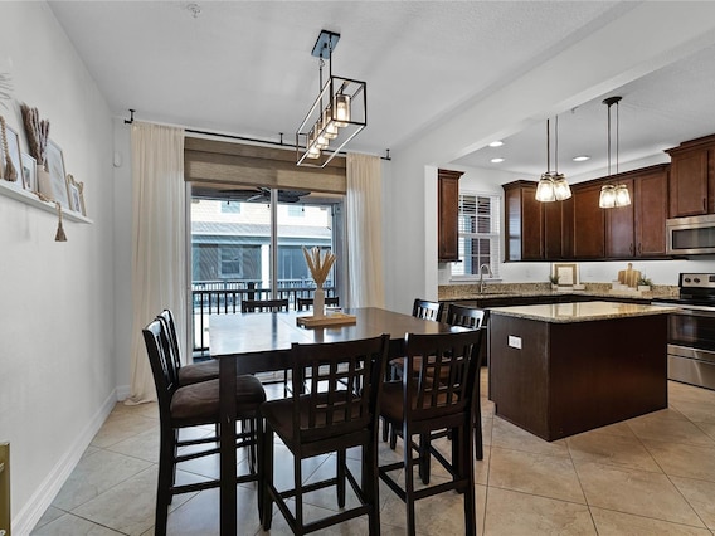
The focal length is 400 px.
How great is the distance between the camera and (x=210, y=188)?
14.3 ft

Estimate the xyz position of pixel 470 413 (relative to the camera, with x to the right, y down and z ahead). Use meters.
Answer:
(0.55, 0.70, 1.90)

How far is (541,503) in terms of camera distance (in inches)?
80.0

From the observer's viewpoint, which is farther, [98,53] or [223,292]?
[223,292]

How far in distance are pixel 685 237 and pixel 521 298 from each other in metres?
1.88

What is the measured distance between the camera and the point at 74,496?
7.20 ft

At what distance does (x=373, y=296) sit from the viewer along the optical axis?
4.73 metres

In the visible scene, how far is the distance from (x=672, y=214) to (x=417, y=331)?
4.10 meters

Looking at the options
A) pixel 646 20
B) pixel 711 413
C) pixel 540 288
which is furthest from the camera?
pixel 540 288

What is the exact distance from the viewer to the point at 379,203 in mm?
4829

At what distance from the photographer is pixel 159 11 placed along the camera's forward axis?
229cm

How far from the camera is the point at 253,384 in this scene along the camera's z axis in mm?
2200

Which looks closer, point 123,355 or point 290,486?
point 290,486

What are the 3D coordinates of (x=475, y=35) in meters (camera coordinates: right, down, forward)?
(0.74, -1.46, 2.47)

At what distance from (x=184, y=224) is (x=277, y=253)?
1.04m

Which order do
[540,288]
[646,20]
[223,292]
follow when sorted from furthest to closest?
[540,288] > [223,292] > [646,20]

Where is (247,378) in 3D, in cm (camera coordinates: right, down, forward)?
(-64, 65, 235)

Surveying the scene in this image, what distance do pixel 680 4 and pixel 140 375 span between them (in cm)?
466

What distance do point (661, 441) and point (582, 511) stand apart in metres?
1.29

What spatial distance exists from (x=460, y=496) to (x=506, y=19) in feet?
8.97

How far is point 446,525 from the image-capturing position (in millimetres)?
1884

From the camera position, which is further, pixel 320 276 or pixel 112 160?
pixel 112 160

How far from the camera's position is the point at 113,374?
370cm
